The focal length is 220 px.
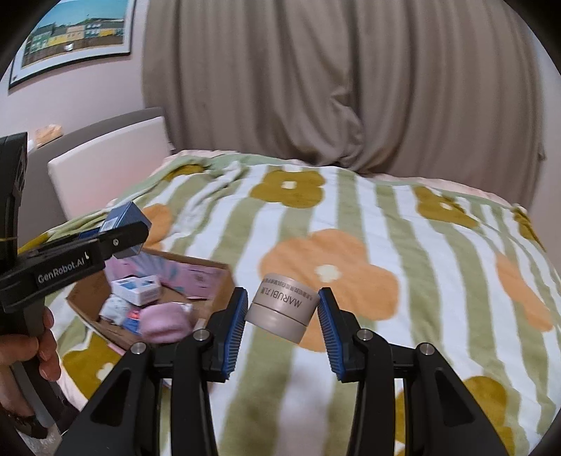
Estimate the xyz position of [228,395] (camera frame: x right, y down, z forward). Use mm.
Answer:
(-72, 216, 233)

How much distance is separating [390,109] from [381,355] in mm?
883

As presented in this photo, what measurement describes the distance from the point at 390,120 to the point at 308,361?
0.847 m

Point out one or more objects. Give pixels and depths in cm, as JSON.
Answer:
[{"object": "taupe curtain", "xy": [333, 88], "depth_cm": 69.0}, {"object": "pink pouch", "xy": [165, 321], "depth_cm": 25.8}, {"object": "green striped flower blanket", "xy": [386, 246], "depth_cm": 44.9}, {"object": "cardboard box", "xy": [217, 295], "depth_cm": 25.5}, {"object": "beige round jar", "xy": [282, 307], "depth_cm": 10.1}, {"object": "blue box", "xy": [124, 214], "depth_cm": 15.4}]

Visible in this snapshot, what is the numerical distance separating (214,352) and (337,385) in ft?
0.849

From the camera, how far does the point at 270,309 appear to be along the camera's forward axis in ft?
0.331

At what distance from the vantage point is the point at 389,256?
16.19 inches

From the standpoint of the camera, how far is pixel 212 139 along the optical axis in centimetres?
101.7

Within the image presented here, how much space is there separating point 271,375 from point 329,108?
896 mm

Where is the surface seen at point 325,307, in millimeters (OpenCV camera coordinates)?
(22, 33, 98)

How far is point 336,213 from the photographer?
580 mm

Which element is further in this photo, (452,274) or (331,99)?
(331,99)

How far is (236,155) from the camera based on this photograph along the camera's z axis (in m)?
0.866

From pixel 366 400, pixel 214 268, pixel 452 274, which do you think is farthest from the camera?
pixel 452 274

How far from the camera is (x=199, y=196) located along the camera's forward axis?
0.609 metres

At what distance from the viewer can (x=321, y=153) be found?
32.30 inches

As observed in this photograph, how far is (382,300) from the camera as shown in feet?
1.103

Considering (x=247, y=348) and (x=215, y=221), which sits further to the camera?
(x=215, y=221)
